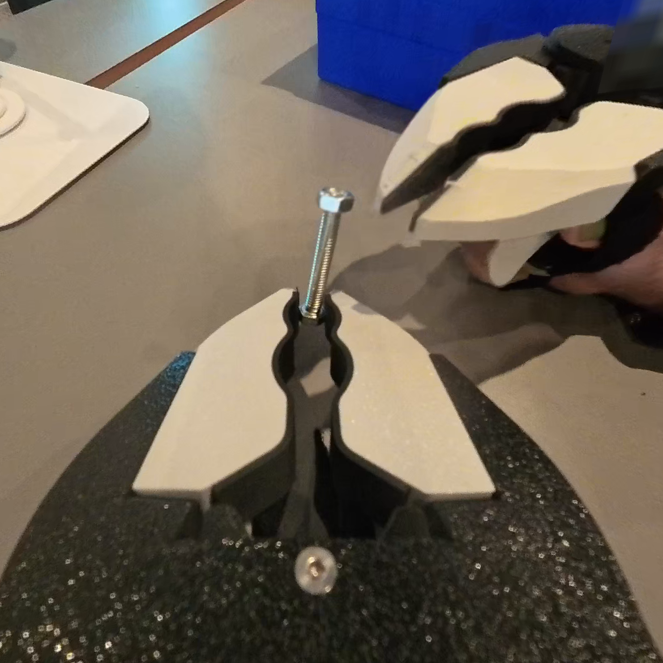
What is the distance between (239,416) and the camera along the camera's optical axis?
0.08m

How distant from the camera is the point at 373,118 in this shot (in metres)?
0.31

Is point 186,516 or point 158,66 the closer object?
point 186,516

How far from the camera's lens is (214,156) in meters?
0.26

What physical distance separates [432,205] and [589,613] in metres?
0.08

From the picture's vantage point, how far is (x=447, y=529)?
0.06 metres

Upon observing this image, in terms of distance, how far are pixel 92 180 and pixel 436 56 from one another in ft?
0.90

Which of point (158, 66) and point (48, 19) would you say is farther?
point (48, 19)

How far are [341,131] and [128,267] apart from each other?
0.672 ft

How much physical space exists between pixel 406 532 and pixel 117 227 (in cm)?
23.1

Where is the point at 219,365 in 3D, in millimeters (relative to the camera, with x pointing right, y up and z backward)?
(-29, -8, -90)

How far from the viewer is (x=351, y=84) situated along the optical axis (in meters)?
0.33

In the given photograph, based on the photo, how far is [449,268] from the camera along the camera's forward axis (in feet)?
0.74

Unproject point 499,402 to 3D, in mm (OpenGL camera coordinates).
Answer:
(81, -34, -182)

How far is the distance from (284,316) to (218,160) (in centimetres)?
20.4

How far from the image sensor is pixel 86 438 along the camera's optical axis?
149mm

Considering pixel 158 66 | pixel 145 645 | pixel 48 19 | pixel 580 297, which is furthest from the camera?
pixel 48 19

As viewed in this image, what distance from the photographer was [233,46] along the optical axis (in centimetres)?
36.2

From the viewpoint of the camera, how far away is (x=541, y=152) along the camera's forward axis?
3.84 inches

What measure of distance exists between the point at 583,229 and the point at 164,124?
11.64 inches

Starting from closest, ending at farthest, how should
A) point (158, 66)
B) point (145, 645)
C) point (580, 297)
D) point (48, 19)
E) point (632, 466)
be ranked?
point (145, 645) → point (632, 466) → point (580, 297) → point (158, 66) → point (48, 19)

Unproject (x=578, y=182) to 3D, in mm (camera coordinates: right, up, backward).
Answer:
(62, 38, -94)
